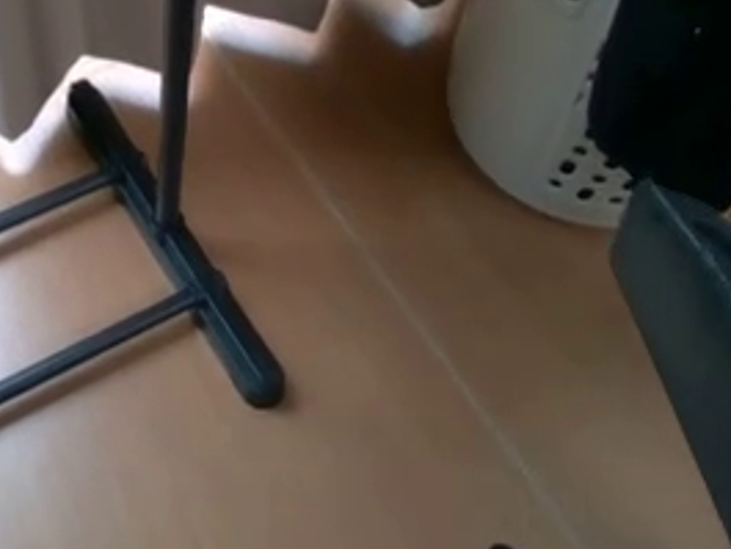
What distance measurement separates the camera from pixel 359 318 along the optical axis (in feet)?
2.852

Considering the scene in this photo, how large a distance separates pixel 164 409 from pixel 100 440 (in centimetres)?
6.2

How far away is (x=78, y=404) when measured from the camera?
777 millimetres

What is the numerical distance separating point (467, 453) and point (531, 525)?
0.252ft

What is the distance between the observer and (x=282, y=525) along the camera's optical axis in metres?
0.754

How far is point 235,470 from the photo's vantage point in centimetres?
77.1

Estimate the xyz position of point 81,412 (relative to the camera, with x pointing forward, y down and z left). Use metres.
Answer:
(0.774, 0.122, 0.252)

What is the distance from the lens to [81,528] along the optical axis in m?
0.729

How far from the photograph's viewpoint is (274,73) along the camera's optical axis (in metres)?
1.014

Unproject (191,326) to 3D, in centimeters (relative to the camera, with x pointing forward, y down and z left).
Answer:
(82.6, 4.8, 16.2)

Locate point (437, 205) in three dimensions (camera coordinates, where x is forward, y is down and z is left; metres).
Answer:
(0.948, -0.072, -0.071)

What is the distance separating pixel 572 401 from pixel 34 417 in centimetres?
48.2

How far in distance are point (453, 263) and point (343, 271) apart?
110 mm

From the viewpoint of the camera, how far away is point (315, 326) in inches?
33.76

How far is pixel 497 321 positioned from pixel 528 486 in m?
0.160

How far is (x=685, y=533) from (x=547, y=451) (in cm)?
13.0

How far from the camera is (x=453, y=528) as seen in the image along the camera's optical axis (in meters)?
0.776

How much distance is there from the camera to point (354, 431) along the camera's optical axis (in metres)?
0.808
